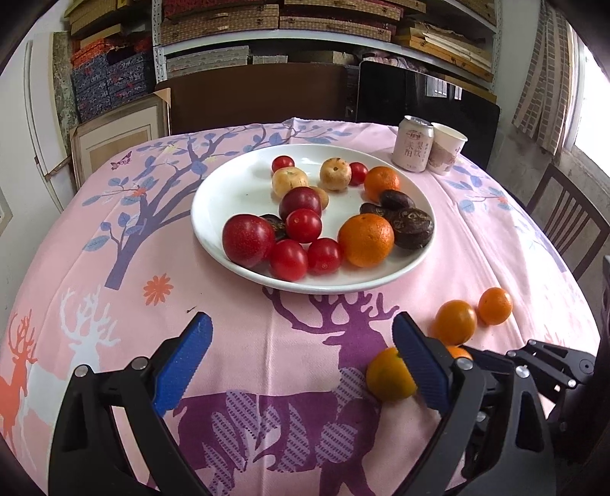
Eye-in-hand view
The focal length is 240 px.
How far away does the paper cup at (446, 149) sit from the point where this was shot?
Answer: The depth is 32.2 centimeters.
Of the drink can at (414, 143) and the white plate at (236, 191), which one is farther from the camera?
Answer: I'd go with the drink can.
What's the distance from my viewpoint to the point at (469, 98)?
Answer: 81.4 centimeters.
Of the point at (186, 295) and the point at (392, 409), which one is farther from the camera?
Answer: I think the point at (186, 295).
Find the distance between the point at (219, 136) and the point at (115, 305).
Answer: Around 37.9 centimeters.
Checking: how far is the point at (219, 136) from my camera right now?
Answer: Close to 41.4 centimeters.
